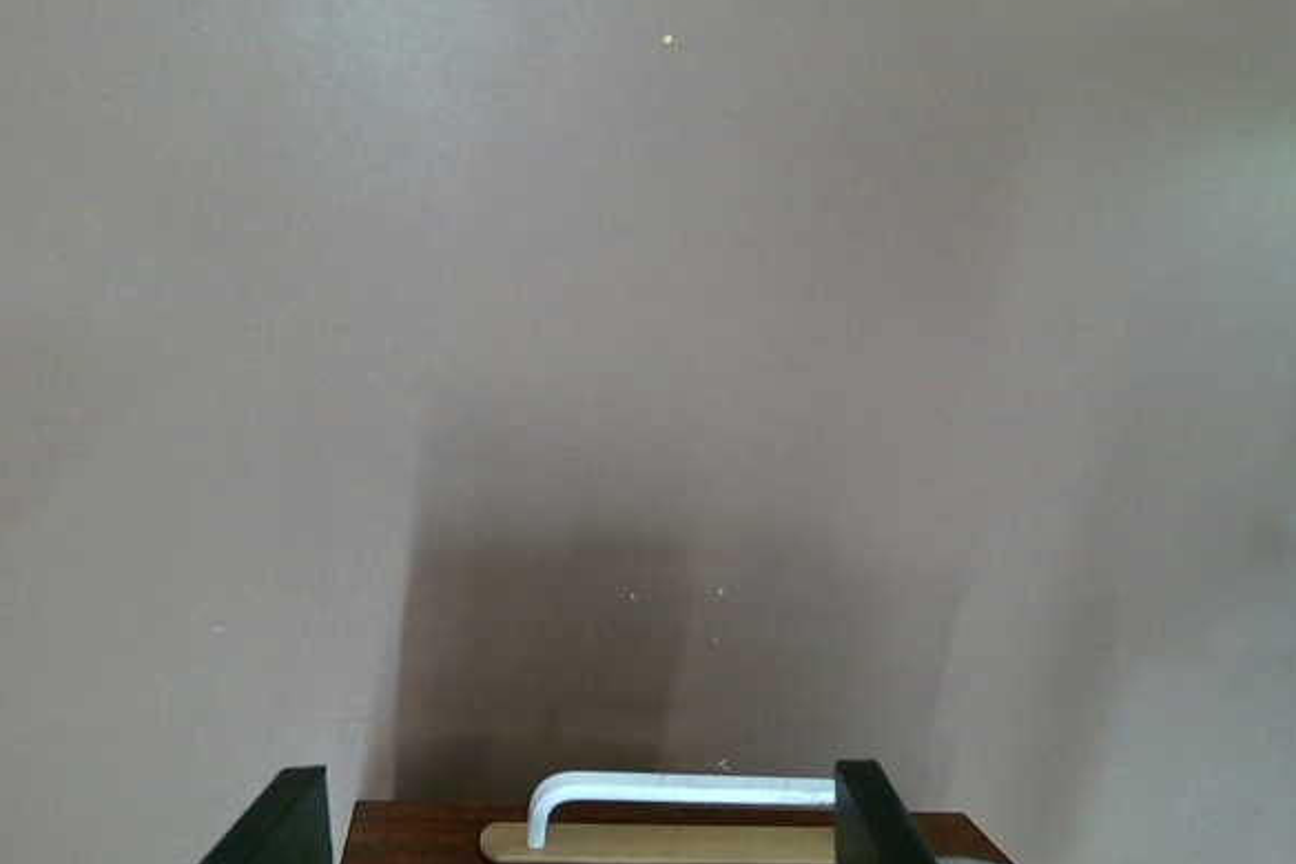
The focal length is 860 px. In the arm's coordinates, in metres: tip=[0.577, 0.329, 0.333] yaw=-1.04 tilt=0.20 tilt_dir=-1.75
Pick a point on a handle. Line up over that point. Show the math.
Handle: pixel (738, 792)
Going straight down, the gripper lands at: (525, 429)
Gap right in the image ≈ 0.085 m
Gap up in the image ≈ -0.142 m
Image right, in the arm's axes = (cos(yaw), sin(yaw)) = (cos(-1.04), sin(-1.04)) = (0.506, -0.862)
Image up, in the arm's axes = (-sin(yaw), cos(yaw)) = (0.862, 0.506)
Move = gap right · image right + gap up · image up = 0.085 · (0.506, -0.862) + (-0.142) · (0.862, 0.506) = (-0.079, -0.145) m
New position = tip + move = (0.577, 0.329) + (-0.079, -0.145) = (0.498, 0.184) m
Length of the move = √((-0.079)² + (-0.145)²) = 0.165 m
Already lined up (within 0.02 m)? 0.165 ≥ 0.02, so no
